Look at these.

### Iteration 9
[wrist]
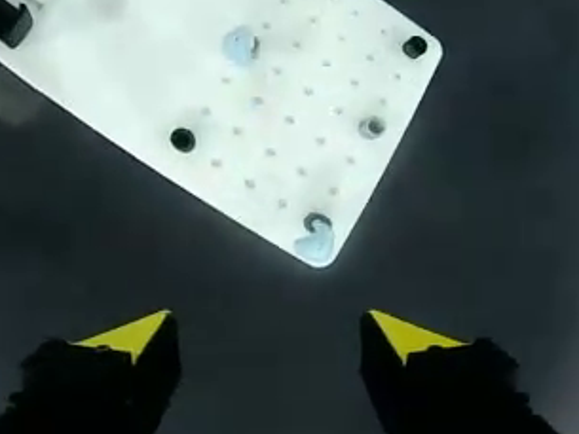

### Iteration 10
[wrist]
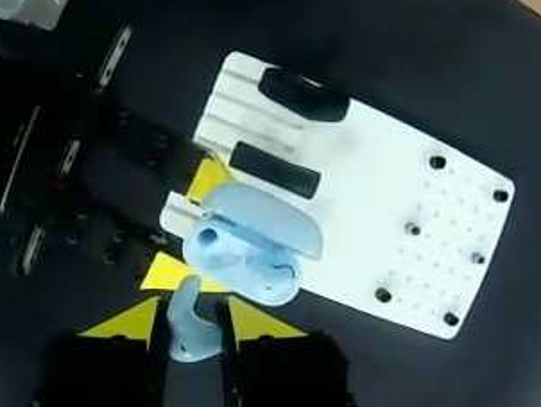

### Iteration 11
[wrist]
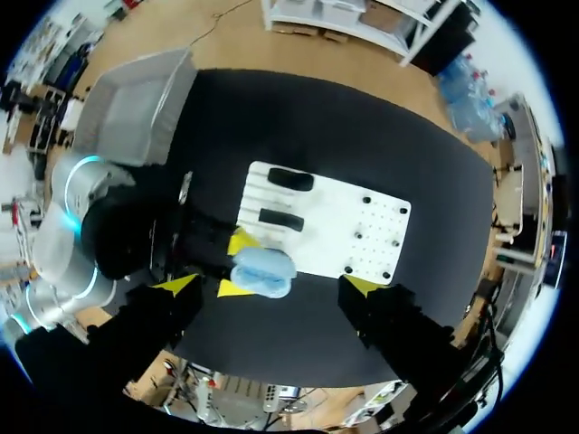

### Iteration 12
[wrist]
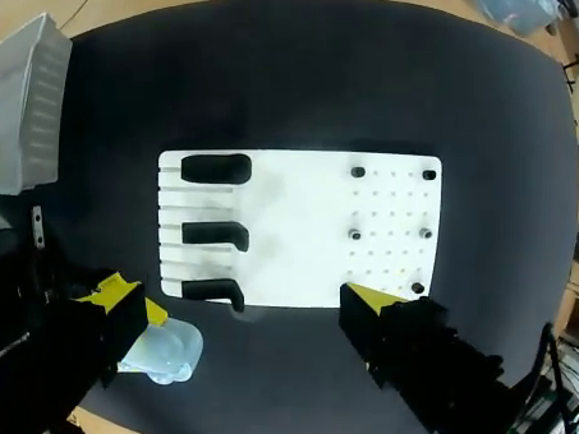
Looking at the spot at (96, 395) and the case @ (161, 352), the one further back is the spot at (96, 395).
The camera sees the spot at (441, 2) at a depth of 34.4 inches.
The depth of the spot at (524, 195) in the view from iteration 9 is 9.8 inches.
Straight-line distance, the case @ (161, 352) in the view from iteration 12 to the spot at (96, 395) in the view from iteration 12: 17.0 inches.
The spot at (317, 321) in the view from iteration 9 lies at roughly 8.7 inches from the camera.
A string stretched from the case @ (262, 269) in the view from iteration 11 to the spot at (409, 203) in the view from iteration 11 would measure 11.8 inches.
